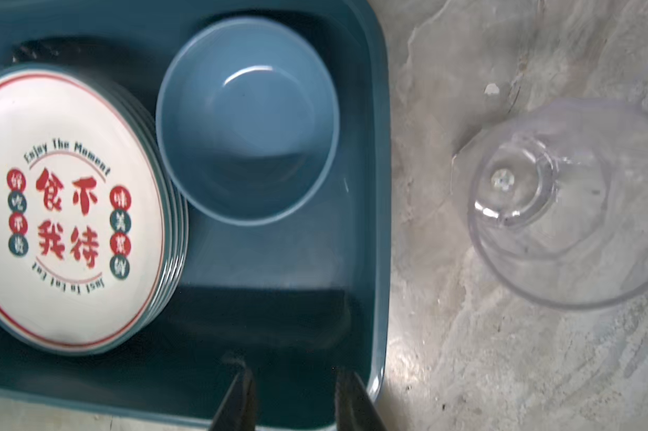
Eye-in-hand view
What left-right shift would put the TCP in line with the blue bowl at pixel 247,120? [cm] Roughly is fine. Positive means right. -3
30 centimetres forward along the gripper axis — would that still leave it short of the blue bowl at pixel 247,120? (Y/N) N
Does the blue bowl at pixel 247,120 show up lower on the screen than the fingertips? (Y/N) N
